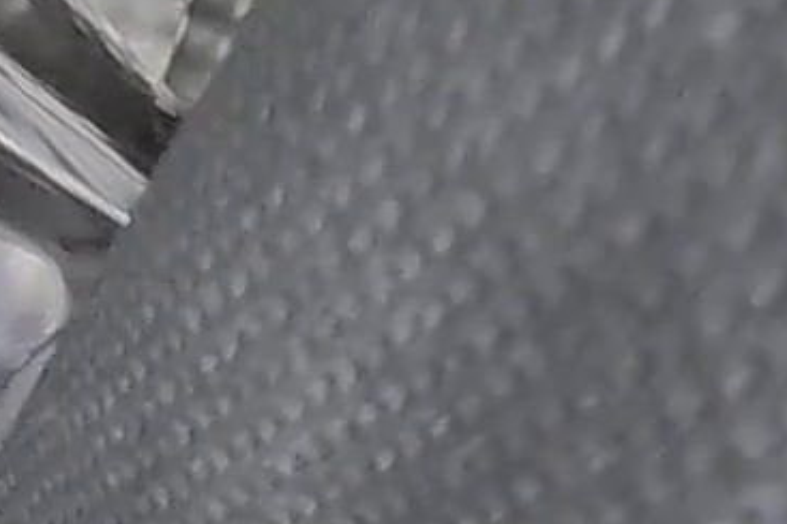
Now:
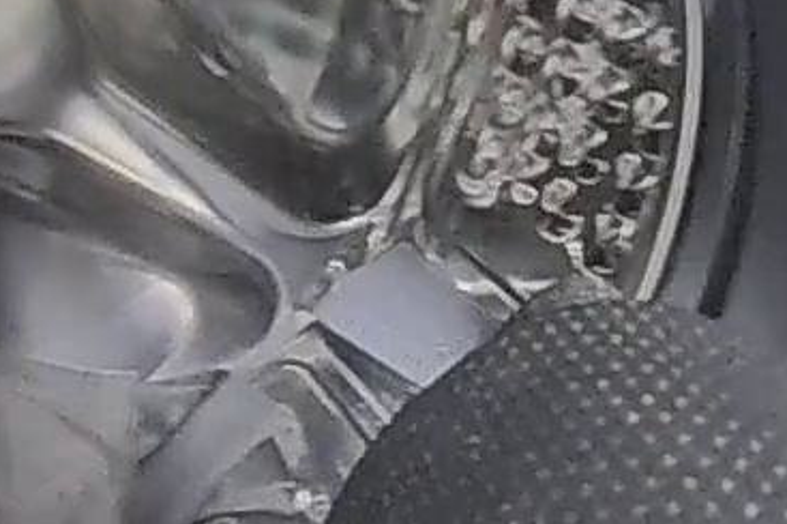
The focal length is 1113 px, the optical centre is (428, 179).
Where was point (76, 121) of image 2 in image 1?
out of view
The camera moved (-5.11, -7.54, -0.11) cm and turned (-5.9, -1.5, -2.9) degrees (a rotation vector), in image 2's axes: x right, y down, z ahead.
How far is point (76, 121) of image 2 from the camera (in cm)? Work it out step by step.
Match in image 1: out of view, so can't triangulate
Depth by eye ≈ 41.2 cm
